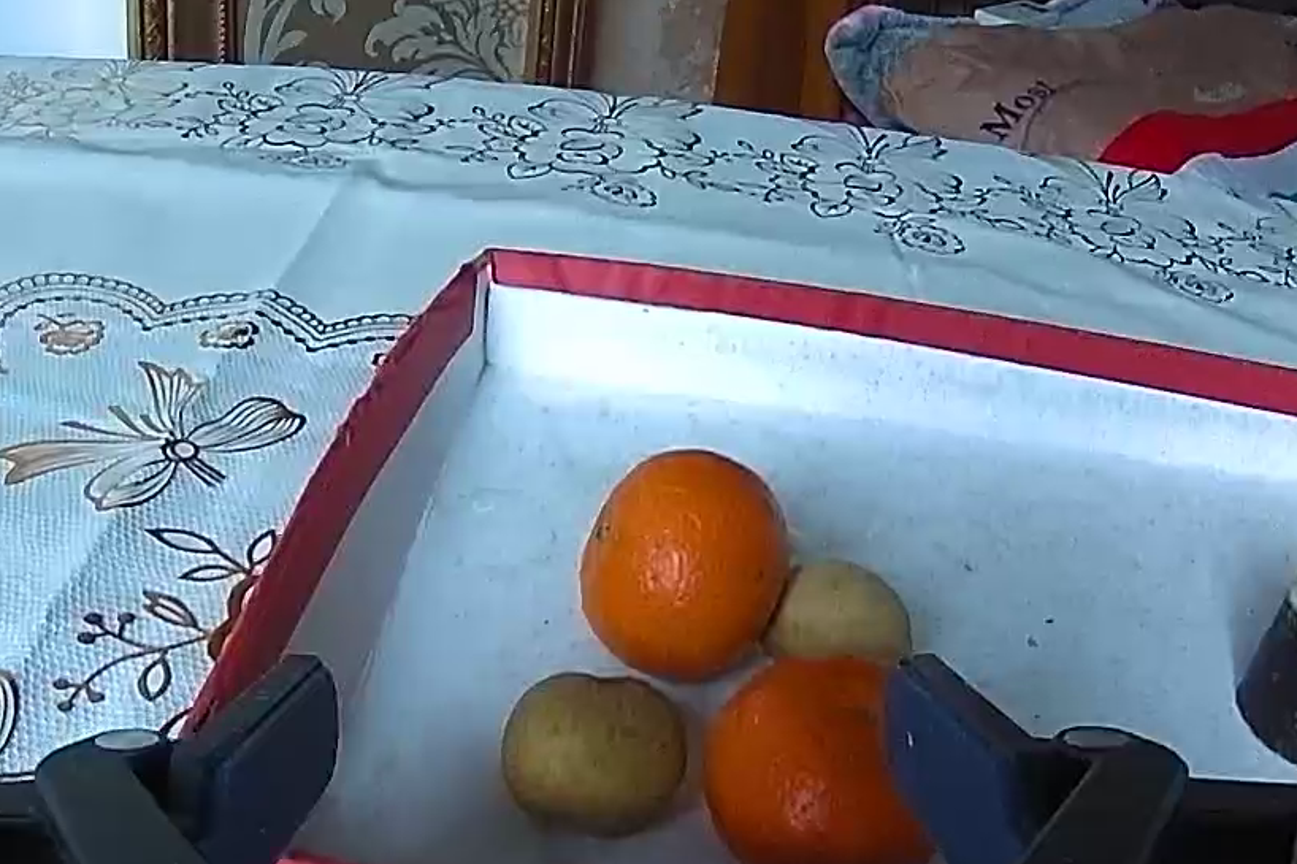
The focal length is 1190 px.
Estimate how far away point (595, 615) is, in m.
0.22
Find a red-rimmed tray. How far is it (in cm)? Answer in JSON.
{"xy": [1086, 514], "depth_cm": 29.2}
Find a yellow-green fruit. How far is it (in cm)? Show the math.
Position in the image: (593, 750)
Edges: (501, 747), (685, 762)
Apparent span = sqrt((685 - 501)^2 + (762 - 747)^2) = 185 px
Real span ≈ 3.0 cm
Depth = focal length * real span / apparent span = 1190 * 3.0 / 185 = 19.3 cm
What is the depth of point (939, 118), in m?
1.02
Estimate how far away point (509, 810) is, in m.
0.20
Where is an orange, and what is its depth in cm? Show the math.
Position in the image: (682, 557)
Edges: (593, 526), (776, 602)
Apparent span = sqrt((776 - 593)^2 + (602 - 526)^2) = 198 px
Real span ≈ 3.7 cm
Depth = focal length * real span / apparent span = 1190 * 3.7 / 198 = 22.2 cm
